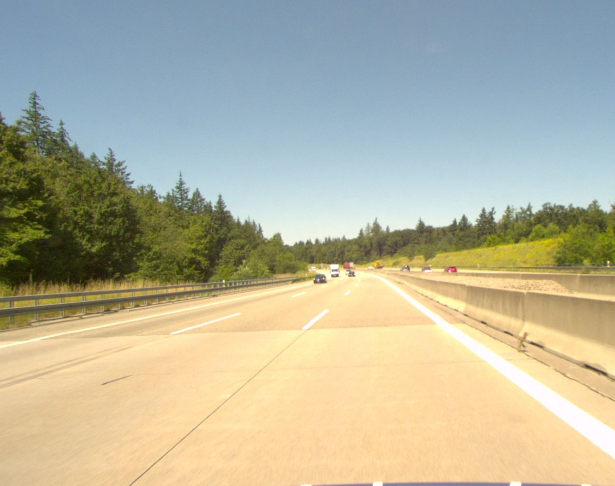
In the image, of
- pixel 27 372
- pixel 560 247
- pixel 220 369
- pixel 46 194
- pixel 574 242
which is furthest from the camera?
pixel 560 247

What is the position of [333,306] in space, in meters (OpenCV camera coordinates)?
(1.52, 3.23, 20.46)

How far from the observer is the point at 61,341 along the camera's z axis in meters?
13.3

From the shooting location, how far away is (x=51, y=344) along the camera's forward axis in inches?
509

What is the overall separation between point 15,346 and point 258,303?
1379cm

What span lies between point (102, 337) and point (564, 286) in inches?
635

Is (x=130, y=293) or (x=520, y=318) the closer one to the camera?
(x=520, y=318)

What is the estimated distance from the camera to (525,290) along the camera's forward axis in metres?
14.7

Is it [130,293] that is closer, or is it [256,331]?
[256,331]

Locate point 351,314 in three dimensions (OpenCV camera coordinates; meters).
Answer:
(1.95, 2.91, 16.29)

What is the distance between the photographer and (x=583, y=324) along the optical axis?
537cm

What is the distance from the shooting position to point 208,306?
24.8 meters

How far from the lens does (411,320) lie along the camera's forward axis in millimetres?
13183

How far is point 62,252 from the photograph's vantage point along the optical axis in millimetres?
30357

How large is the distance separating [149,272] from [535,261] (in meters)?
59.1

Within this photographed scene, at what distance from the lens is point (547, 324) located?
6589 mm

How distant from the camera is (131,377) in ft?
24.8

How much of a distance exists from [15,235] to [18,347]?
13201mm

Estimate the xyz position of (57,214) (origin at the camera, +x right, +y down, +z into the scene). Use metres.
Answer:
(-15.78, -1.64, 30.33)

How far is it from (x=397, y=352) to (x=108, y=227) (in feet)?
107

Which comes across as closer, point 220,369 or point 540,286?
point 220,369

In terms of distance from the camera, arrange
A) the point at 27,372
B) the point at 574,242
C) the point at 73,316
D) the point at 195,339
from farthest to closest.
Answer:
the point at 574,242
the point at 73,316
the point at 195,339
the point at 27,372

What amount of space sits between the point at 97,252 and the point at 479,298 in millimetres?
31251
